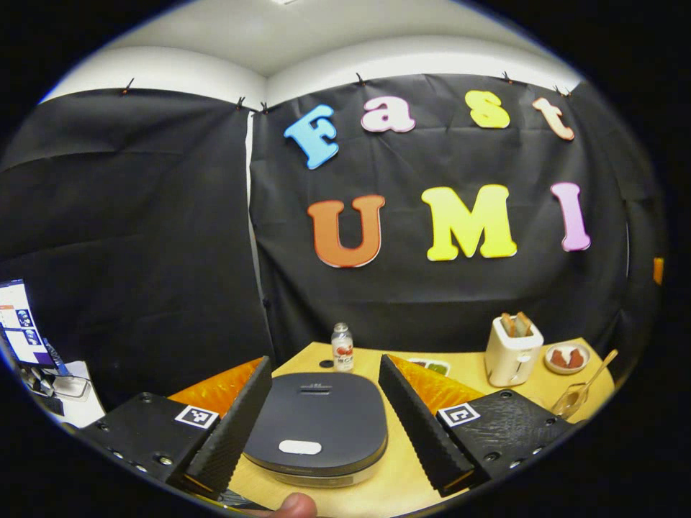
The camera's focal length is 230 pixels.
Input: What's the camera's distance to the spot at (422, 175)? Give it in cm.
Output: Somewhere near 75.6 cm.
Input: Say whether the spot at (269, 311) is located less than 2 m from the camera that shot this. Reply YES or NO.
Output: YES.
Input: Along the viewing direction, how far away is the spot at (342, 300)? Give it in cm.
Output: Somewhere near 83.1 cm.
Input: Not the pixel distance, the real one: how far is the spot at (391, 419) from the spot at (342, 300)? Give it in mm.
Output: Roughly 522 mm.
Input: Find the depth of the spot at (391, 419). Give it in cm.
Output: Close to 37.1 cm.
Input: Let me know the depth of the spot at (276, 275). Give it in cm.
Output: Estimated at 90.9 cm.
